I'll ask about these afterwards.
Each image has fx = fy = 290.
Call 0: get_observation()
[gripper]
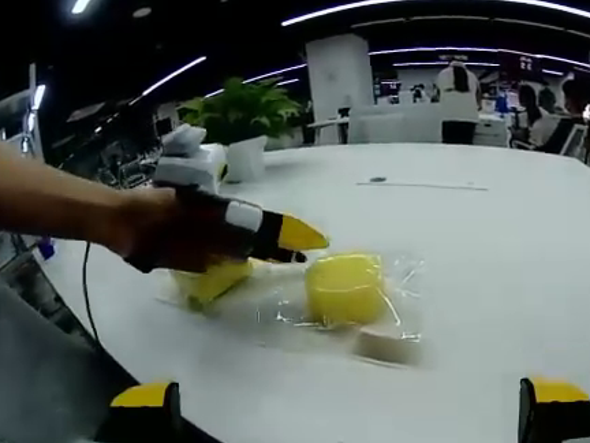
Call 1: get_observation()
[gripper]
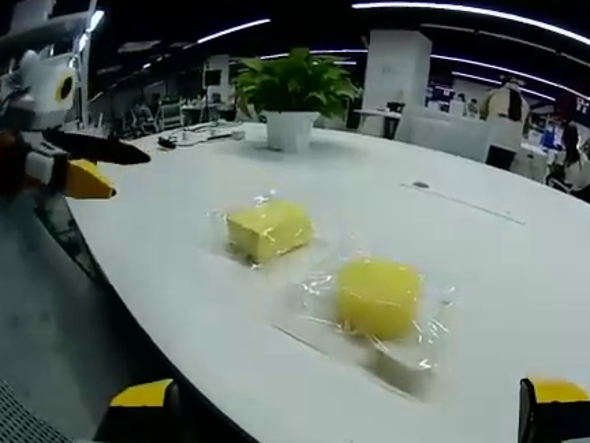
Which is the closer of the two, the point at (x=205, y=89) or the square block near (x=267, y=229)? the square block near (x=267, y=229)
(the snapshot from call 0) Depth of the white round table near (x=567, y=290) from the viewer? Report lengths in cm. 19 cm
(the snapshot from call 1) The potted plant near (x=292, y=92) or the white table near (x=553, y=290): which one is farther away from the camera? the potted plant
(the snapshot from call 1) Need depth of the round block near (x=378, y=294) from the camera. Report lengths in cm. 23 cm
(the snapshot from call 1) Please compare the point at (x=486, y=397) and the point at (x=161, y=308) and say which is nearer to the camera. the point at (x=486, y=397)
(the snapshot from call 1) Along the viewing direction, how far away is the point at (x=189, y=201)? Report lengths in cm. 52 cm
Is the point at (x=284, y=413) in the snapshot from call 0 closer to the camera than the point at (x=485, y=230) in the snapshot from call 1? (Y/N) Y
